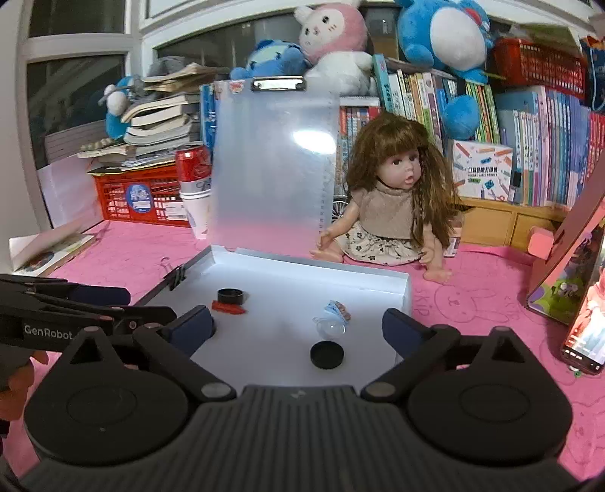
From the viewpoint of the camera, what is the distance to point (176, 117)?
0.496 meters

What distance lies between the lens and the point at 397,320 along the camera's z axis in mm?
111

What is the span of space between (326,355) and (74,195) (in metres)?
0.756

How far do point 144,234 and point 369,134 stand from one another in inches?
20.04

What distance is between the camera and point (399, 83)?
0.441 metres

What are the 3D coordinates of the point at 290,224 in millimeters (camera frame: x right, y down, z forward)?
(-14, -27, 474)

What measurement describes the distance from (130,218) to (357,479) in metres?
0.780

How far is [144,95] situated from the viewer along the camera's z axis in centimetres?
57.8

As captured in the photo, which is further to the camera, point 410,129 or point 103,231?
point 103,231

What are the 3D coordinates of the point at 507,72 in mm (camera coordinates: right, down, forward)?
(419, -338, 371)

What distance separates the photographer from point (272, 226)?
1.577ft

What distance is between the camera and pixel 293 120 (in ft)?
1.528

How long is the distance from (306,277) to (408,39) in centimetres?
45.9

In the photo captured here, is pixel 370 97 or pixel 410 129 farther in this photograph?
pixel 370 97

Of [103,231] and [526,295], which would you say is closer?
[526,295]

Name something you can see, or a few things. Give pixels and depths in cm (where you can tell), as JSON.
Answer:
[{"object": "clear dome", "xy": [331, 327]}, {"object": "tray", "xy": [313, 265], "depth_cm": 38.2}]

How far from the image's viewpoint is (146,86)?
0.539 meters

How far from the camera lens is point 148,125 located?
519mm
